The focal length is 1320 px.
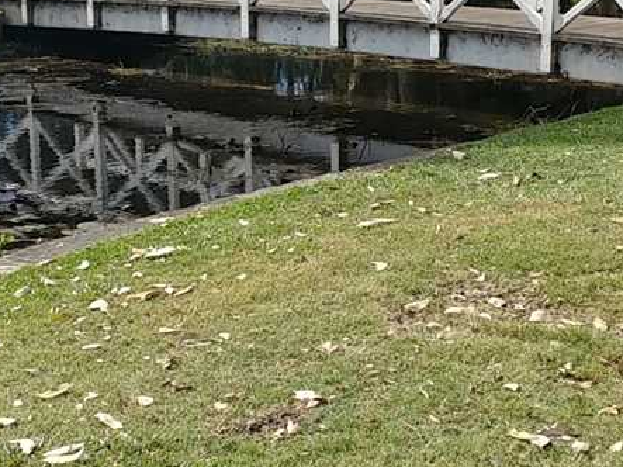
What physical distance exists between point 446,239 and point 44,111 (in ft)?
32.5

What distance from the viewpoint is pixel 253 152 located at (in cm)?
1378

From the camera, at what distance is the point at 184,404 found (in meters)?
4.95

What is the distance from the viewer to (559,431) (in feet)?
14.9

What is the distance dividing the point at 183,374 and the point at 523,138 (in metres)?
5.36

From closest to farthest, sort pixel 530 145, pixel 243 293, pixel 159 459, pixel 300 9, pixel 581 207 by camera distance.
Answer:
pixel 159 459 → pixel 243 293 → pixel 581 207 → pixel 530 145 → pixel 300 9

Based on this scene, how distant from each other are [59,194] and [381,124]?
475 cm

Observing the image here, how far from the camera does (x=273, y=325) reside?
5.74 m

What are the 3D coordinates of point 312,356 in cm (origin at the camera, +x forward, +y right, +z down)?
(535, 1, 50)

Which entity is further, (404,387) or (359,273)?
(359,273)

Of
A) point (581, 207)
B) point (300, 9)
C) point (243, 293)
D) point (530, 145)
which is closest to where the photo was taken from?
point (243, 293)

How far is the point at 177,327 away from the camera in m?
5.85

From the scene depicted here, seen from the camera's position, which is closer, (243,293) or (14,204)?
(243,293)

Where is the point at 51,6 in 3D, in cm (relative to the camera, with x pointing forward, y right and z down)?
(1931, -378, -331)

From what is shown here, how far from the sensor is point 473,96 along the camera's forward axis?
17.2 metres

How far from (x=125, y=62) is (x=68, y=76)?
161 centimetres

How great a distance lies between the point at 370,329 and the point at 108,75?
1375cm

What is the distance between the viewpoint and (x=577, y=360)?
5.20m

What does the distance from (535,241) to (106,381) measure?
2524mm

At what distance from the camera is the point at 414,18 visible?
14.1m

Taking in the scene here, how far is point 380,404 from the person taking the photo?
480cm

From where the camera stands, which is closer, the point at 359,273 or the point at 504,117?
the point at 359,273

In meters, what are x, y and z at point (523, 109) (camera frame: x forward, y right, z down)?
(16.21, 2.64, -1.54)
